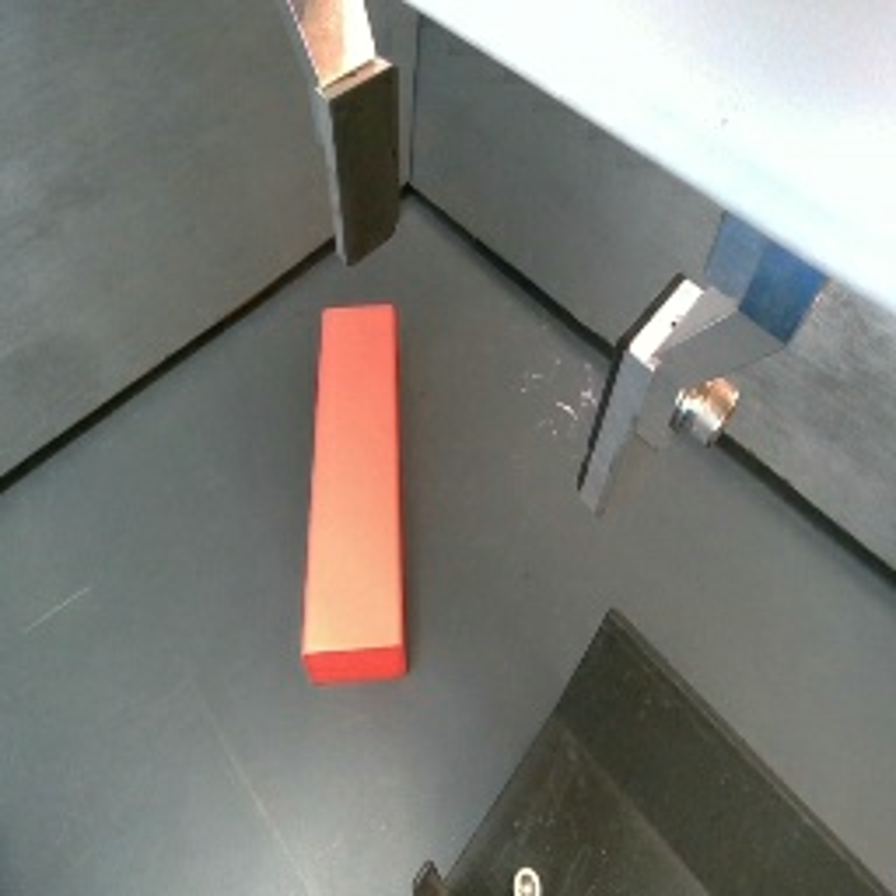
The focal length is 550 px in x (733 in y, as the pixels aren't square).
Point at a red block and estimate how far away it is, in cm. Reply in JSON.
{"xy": [351, 631], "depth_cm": 21.7}
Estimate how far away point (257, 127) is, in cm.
33.1
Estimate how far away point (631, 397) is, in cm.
11.2
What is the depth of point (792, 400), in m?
0.270
